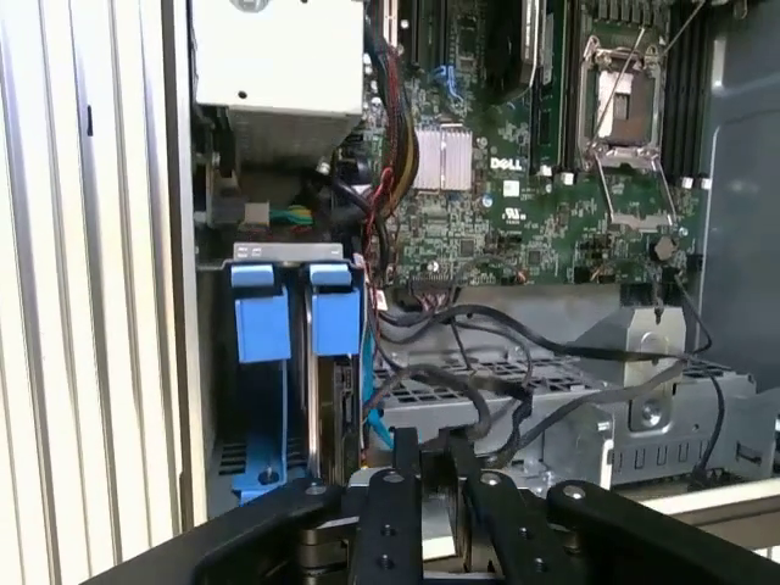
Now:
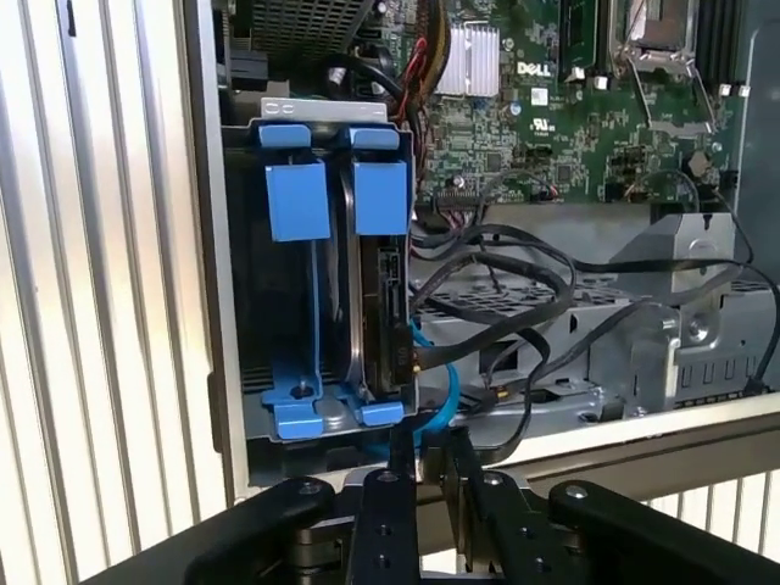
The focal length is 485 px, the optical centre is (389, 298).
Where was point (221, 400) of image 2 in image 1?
[187, 497]
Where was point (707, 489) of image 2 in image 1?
hidden
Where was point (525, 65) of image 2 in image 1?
[498, 160]
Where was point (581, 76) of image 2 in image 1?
[549, 173]
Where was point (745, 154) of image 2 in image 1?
[710, 238]
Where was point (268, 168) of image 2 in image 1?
[238, 302]
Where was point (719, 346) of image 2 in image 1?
[672, 431]
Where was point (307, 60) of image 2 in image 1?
[293, 166]
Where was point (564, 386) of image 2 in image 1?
[518, 469]
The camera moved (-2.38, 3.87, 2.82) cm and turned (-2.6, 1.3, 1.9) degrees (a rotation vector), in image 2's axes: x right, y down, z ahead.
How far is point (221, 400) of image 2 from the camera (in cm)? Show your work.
Same point in image 1: (187, 497)
Lens distortion: small
Without the rotation = (187, 497) rotated by (2.6, -1.3, -1.9) degrees = (184, 480)
Disparity in y = 480 - 400 = 80 px
Pixels from centre = 480 - 298 = 182 px
Depth = (focal length × move down - pixels from centre × move ahead) / disparity = (485 × 3.87 - 182 × 2.82) / 80 = (1876.95 - 513.24) / 80 = 1363.71 / 80 = 17.0 cm
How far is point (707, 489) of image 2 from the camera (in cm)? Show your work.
Same point in image 1: hidden, so can't triangulate
Depth by eye ≈ 47.9 cm
